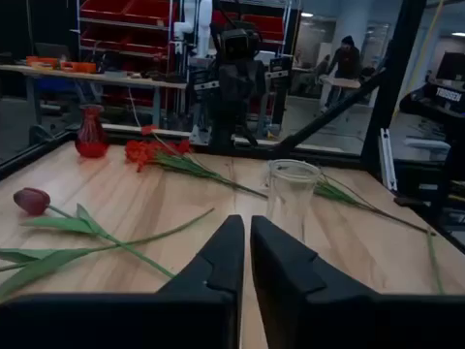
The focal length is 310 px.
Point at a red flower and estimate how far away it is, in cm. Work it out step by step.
Position in the image: (31, 198)
Edge pixels: (19, 190), (45, 209)
Size in the image = √((45 - 19)² + (209 - 190)²) = 32 px
Actual size ≈ 4.3 cm
Distance = focal length · actual size / size in the image = 310 · 4.3 / 32 = 41.7 cm
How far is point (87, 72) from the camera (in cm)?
294.2
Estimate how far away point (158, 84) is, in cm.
283.7
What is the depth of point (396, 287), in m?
0.362
